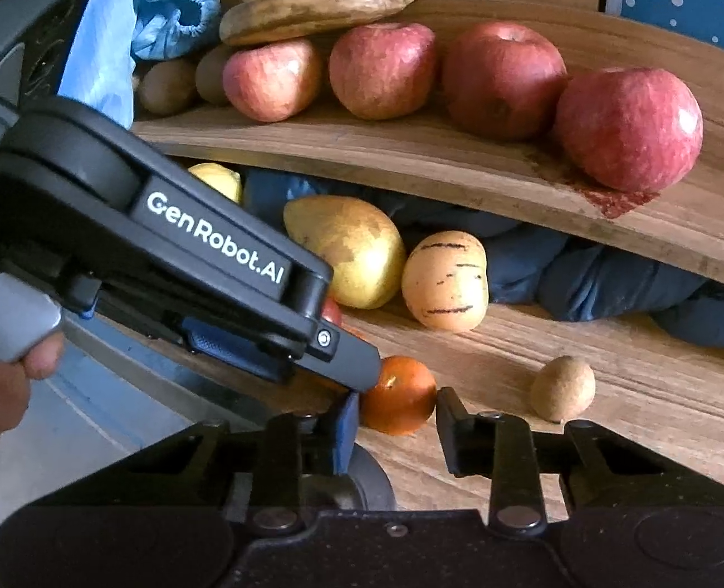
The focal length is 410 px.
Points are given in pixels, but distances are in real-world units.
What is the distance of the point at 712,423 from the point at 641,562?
16.8 centimetres

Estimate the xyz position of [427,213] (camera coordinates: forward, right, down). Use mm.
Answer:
(205, 33, -40)

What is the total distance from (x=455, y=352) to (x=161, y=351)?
0.16 meters

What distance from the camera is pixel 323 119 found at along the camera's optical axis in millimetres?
245

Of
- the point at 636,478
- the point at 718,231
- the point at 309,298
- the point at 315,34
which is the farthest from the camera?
the point at 315,34

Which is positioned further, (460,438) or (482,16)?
(482,16)

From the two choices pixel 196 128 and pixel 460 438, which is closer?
pixel 460 438

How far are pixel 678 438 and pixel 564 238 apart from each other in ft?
0.37

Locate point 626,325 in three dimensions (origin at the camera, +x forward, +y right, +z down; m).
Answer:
(0.188, 0.140, 0.017)

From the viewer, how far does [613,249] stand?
167 mm

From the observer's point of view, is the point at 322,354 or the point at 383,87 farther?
the point at 383,87

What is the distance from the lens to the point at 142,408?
0.19 meters

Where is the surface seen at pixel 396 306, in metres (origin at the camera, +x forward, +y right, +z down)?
(0.222, 0.018, 0.007)

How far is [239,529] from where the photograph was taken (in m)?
0.05

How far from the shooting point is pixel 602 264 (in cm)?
17.3

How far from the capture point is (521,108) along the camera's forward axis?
0.562 ft

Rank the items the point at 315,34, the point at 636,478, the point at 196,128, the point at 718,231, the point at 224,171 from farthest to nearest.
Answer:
the point at 196,128
the point at 224,171
the point at 315,34
the point at 718,231
the point at 636,478

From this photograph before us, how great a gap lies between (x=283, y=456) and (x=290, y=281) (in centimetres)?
4.3

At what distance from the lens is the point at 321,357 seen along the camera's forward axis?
13.7 centimetres

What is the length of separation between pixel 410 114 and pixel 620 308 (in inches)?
6.33

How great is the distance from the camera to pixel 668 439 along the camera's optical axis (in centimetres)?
14.2

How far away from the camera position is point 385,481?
0.475 ft

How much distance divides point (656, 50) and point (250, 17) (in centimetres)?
23.2
